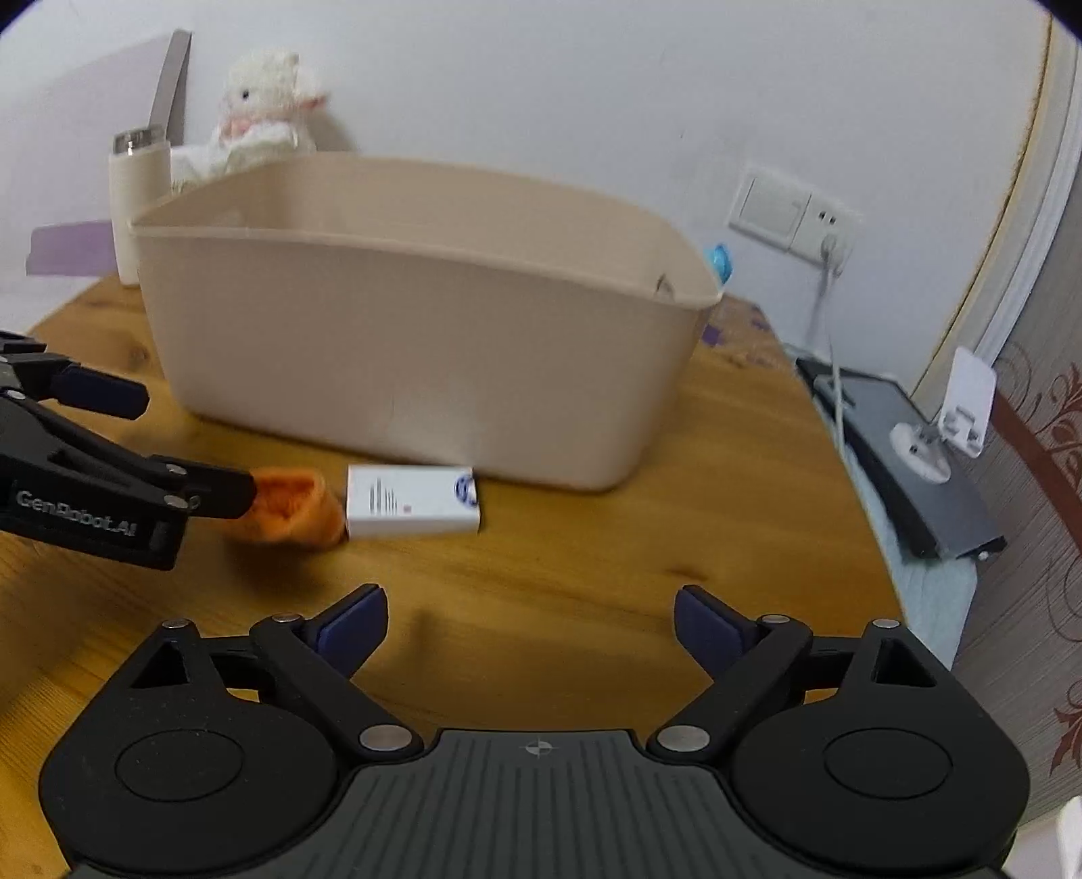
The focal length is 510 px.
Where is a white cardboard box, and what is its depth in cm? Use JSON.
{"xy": [410, 500], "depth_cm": 21.5}
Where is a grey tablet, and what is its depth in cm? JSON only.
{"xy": [882, 426], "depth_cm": 49.9}
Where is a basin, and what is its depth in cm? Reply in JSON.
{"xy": [420, 337], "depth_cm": 18.6}
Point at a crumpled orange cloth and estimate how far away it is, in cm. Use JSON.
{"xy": [291, 508], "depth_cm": 18.7}
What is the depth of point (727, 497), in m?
0.29
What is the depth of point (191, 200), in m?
0.21
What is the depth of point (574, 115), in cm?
46.8
